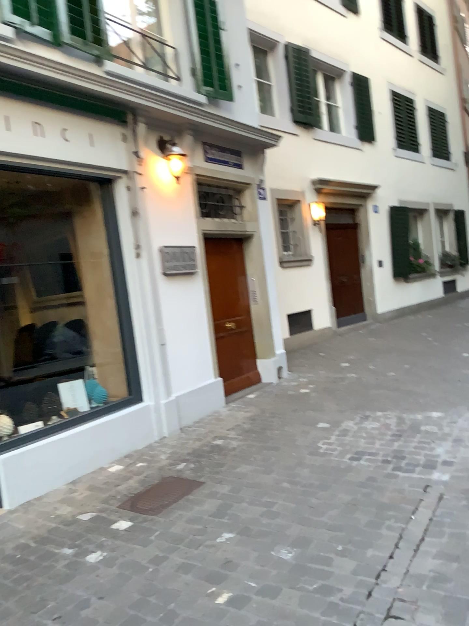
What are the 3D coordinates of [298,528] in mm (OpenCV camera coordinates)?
(351, 1206, 2824)

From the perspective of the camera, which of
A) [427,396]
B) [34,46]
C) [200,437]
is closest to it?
[34,46]

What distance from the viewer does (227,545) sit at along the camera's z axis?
2.73 metres

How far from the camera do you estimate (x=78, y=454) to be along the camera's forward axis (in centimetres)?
402

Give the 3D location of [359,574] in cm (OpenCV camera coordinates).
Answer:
(57, 121, 235)

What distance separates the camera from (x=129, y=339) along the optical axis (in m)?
4.69

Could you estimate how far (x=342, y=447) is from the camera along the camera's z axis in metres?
3.94

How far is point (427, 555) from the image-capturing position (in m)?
2.44

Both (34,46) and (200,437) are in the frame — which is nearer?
(34,46)

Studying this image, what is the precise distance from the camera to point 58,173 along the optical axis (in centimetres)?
434

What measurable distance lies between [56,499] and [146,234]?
236cm

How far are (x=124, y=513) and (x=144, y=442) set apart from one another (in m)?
1.30

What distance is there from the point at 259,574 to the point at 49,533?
1.39 metres

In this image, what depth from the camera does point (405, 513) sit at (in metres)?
2.86

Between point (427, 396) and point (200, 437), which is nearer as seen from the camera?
point (200, 437)

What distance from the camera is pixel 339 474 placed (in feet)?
11.4

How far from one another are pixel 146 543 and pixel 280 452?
1.42 metres

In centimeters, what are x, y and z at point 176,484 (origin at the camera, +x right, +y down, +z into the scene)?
(-40, 123, 360)

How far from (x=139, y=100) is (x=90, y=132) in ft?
1.67

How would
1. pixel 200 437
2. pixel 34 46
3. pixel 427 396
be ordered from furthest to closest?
pixel 427 396, pixel 200 437, pixel 34 46

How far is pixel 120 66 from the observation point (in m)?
4.38

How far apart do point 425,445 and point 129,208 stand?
10.3 ft
